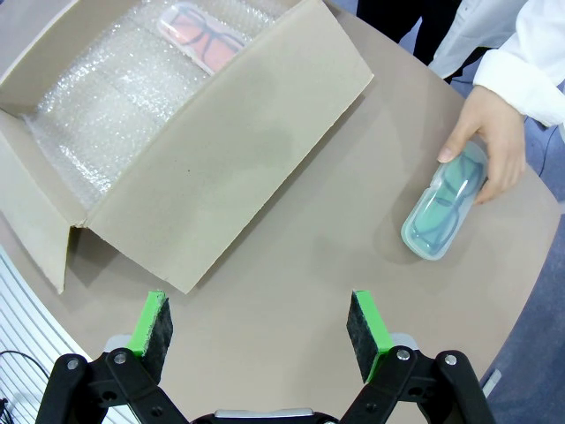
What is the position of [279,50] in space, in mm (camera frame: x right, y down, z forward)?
(-4, -168, 290)

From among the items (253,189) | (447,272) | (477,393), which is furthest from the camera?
(447,272)

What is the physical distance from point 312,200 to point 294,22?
0.20 metres

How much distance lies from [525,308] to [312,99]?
1.54 metres

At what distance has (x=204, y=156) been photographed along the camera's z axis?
28.8cm

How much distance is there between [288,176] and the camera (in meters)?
0.33

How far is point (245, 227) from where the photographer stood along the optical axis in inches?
13.84

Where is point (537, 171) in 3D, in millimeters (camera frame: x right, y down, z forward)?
(1300, -238, 1253)

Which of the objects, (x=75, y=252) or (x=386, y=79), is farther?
(x=386, y=79)

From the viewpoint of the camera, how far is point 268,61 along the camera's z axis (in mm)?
289

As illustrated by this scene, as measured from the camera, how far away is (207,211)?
304 millimetres

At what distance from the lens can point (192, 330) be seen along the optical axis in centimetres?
33.6

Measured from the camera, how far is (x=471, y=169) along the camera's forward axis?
34.2 cm

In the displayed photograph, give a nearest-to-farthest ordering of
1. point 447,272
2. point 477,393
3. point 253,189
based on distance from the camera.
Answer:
point 477,393
point 253,189
point 447,272

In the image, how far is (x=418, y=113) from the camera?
1.246 ft

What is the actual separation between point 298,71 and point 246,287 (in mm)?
237

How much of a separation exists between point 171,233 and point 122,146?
15.2cm

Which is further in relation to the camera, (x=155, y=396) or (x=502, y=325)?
(x=502, y=325)

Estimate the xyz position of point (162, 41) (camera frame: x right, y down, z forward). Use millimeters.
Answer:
(-168, -247, 378)

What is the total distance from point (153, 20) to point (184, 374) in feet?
1.59

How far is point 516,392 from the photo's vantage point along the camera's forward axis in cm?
112.4

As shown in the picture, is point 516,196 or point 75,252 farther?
point 516,196

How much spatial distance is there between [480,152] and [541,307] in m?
1.46
